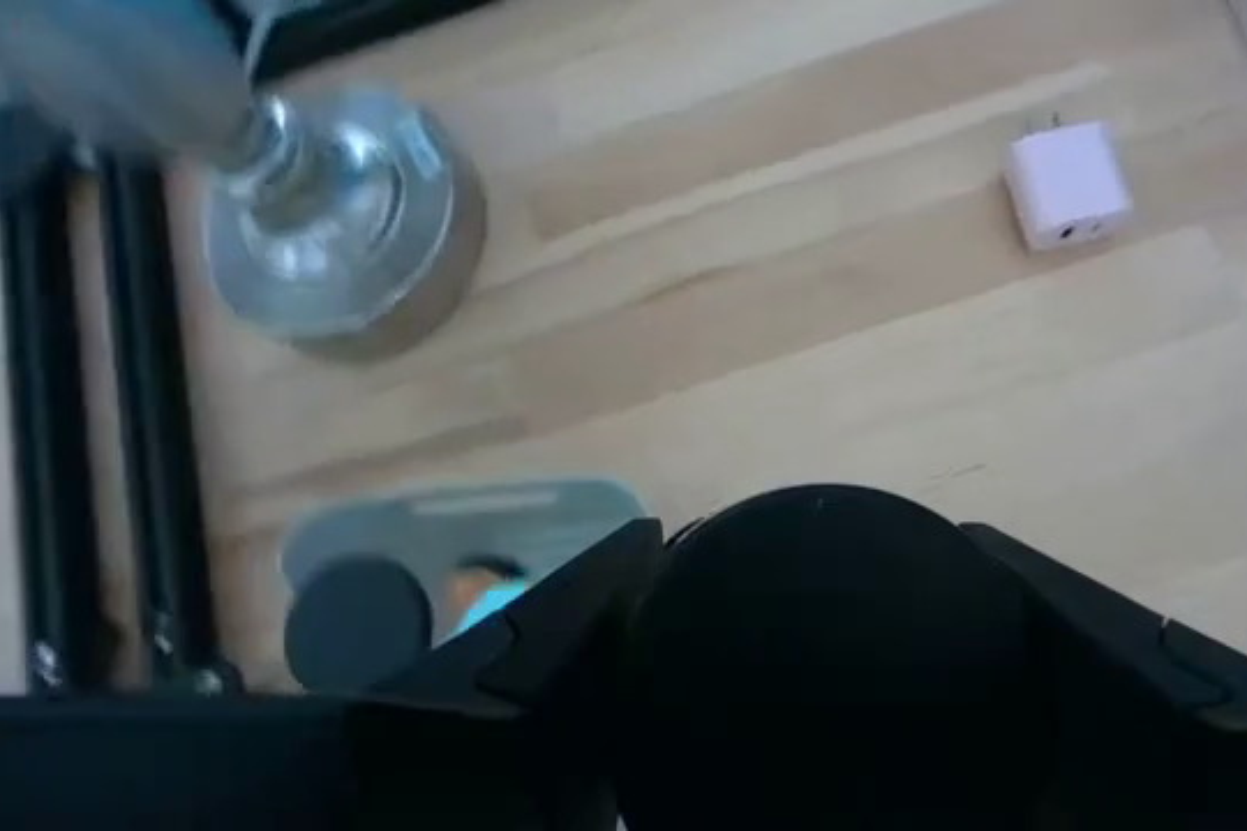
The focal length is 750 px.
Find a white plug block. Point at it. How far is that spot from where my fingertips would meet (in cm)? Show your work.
Where the fingertips would meet: pixel (803, 553), depth ≈ 11.0 cm
White plug block: pixel (1063, 171), depth ≈ 31.7 cm
Ahead = object depth - fingertip depth = 31.7 - 11.0 = 20.7 cm
Right of the fingertips ≈ 13.0 cm
Down from the fingertips ≈ -12.6 cm
Total distance = sqrt(ahead^2 + right^2 + down^2) = sqrt(20.7^2 + 13.0^2 + (-12.6)^2) = 27.5 cm
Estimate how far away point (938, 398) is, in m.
0.329
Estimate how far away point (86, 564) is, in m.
0.351
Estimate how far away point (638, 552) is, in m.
0.094
